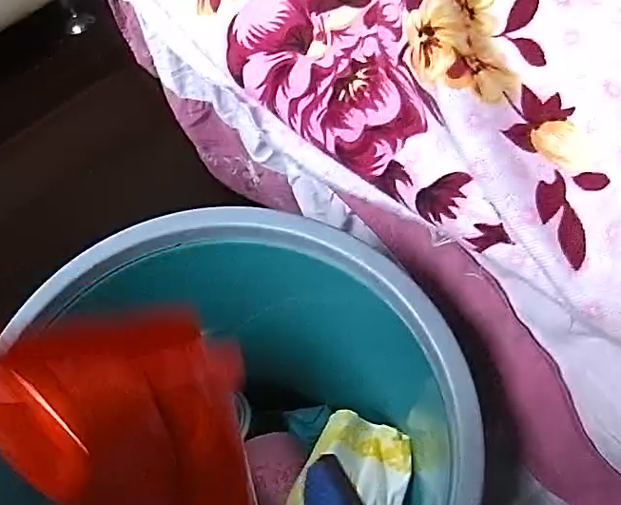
- straight-line distance point [550, 167] to point [199, 129] (mm): 464
- farther from camera (point [377, 273] vs point [199, 129]): point [199, 129]
- point [278, 242] range from camera (mm): 285
- point-to-point distance point [421, 250]–point [377, 273] (mm): 26
